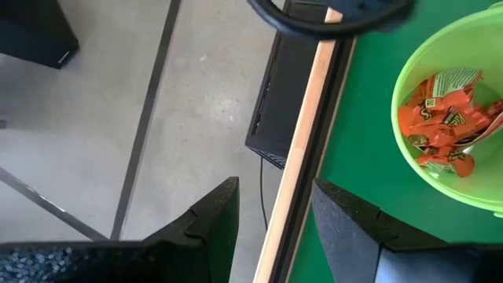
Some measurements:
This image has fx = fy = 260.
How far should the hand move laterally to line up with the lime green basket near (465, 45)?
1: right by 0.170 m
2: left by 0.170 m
1: right by 0.170 m
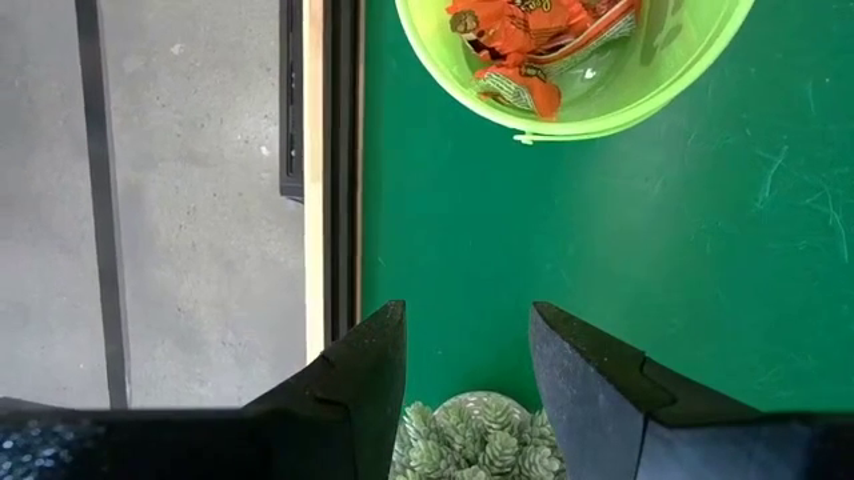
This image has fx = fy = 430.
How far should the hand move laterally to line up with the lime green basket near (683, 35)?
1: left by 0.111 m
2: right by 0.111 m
2: right by 0.111 m
